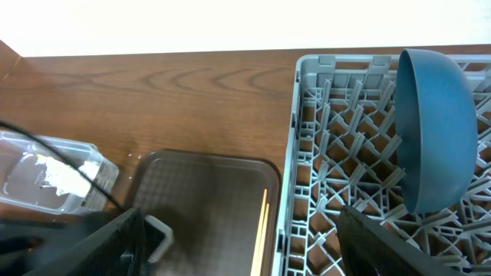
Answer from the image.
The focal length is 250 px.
horizontal and vertical gripper correction for the blue plate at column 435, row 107 ... Right by 172 mm, up by 3 mm.
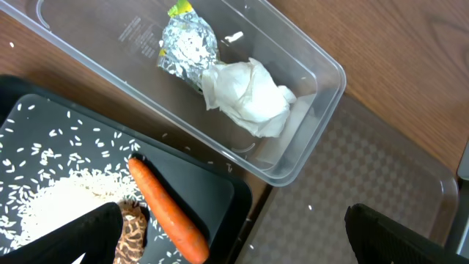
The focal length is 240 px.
horizontal and vertical gripper correction for the carrot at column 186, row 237 ... Left by 52 mm, down by 139 mm.
